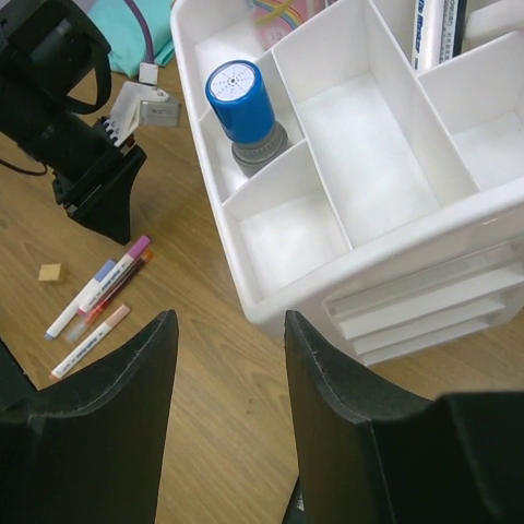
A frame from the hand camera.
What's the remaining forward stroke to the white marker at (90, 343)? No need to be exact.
17 cm

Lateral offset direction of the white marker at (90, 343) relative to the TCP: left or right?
Left

